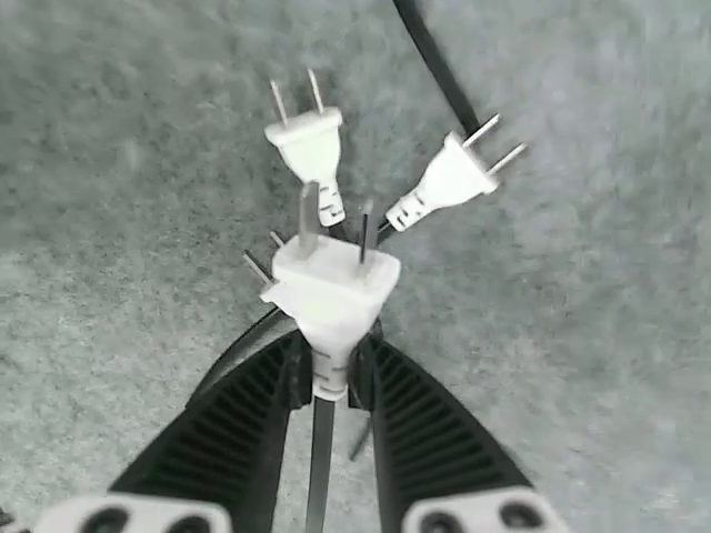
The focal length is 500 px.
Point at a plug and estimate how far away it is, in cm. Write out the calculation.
Pixel: (456, 178)
Opposite edges: (432, 160), (477, 196)
Span in pixels = sqrt((477 - 432)^2 + (196 - 160)^2) = 58 px
Real span ≈ 2.1 cm
Depth = focal length * real span / span in pixels = 500 * 2.1 / 58 = 18.1 cm
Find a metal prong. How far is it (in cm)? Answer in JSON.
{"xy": [492, 121], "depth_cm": 17.8}
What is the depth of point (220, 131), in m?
0.175
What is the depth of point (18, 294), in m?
0.197
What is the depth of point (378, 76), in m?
0.171
